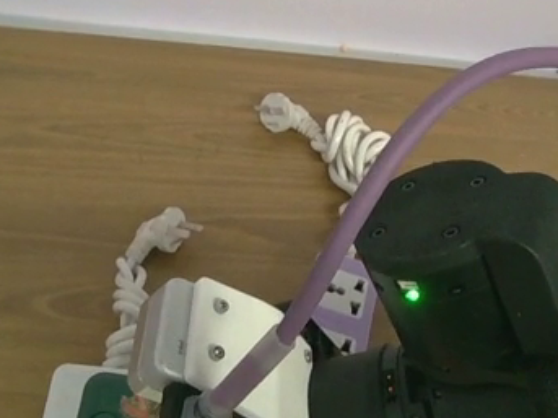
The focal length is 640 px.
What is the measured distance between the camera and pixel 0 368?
1.318ft

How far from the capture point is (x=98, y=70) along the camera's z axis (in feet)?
1.887

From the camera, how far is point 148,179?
51.3cm

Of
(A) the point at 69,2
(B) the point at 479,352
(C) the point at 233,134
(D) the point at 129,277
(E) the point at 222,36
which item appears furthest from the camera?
(E) the point at 222,36

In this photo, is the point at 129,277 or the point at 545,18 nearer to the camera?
the point at 129,277

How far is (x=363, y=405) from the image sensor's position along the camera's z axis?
0.257 metres

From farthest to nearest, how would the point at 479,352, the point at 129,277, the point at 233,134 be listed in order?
the point at 233,134 > the point at 129,277 > the point at 479,352

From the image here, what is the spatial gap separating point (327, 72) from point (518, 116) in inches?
8.09

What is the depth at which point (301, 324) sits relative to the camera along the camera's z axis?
19.3cm

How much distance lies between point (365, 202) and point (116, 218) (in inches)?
13.18

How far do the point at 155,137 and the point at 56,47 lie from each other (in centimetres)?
13.9

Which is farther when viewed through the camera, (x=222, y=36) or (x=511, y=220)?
(x=222, y=36)

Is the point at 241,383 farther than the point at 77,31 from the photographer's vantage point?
No

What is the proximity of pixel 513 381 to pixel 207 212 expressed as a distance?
32.3cm

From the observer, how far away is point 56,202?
48.2 centimetres

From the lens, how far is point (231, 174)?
534 millimetres

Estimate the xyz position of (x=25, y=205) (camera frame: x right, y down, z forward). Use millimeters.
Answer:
(-189, -3, 475)

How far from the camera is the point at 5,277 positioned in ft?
1.437

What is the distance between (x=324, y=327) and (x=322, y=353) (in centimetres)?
14.7

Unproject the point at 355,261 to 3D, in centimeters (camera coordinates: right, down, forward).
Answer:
(5.6, 3.8, 47.0)

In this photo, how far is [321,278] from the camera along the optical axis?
18.9cm

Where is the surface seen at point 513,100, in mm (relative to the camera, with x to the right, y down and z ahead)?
(251, -117, 678)
